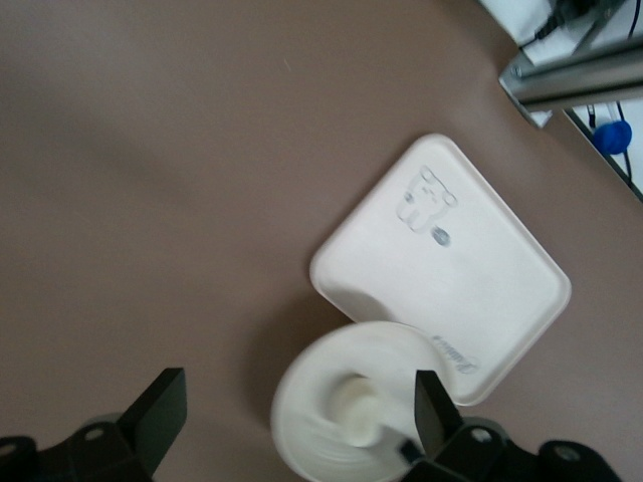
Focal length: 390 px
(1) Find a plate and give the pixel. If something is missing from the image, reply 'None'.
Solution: (x=312, y=422)
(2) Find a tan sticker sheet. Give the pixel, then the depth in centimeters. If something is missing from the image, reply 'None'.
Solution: None
